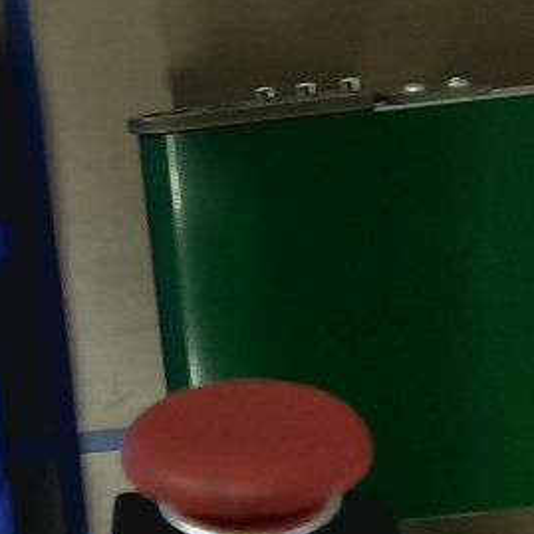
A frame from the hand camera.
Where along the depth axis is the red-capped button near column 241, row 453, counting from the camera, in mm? Around 148 mm
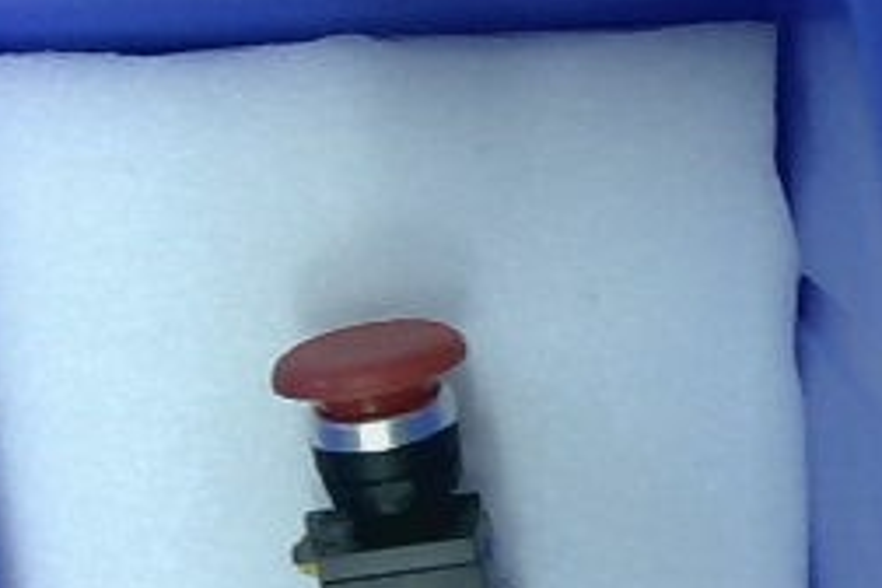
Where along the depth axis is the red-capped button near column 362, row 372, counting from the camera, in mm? Around 311 mm
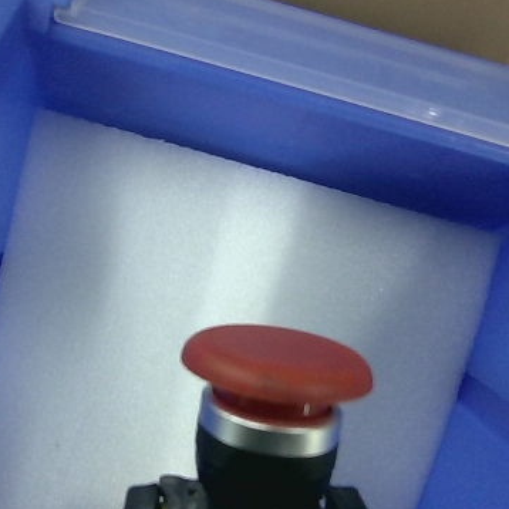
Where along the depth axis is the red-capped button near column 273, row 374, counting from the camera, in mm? Around 125 mm
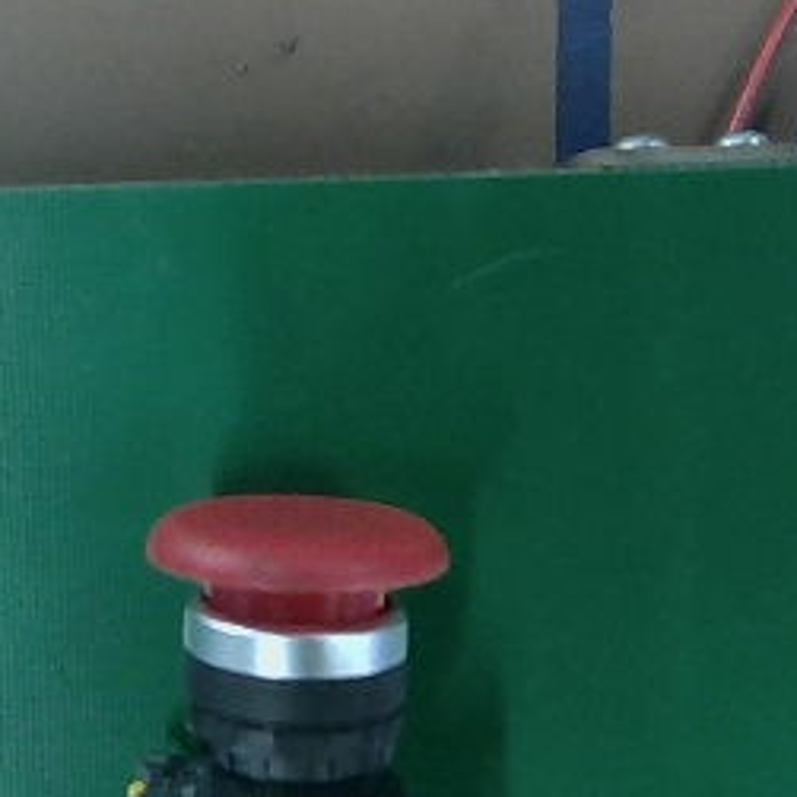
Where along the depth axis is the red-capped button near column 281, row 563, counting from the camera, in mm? Around 194 mm
